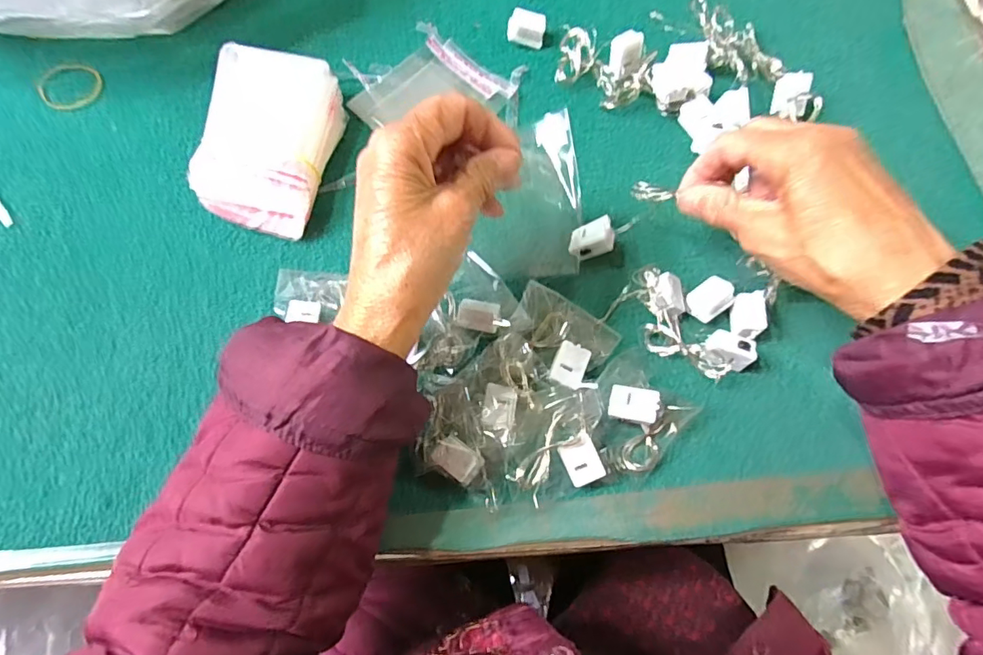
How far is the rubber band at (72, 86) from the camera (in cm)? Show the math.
Edges: (36, 87), (104, 87)
True span ≈ 5.1 cm
Span in pixels = 104 - 36 = 68 px
Focal length ≈ 520 px
Depth = focal length * true span / span in pixels = 520 * 5.1 / 68 = 39.0 cm
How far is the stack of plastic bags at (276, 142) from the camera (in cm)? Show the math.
Edges: (294, 54), (246, 228)
True span ≈ 12.4 cm
Span in pixels = sqrt((294 - 246)^2 + (228 - 54)^2) = 180 px
Depth = focal length * true span / span in pixels = 520 * 12.4 / 180 = 35.8 cm
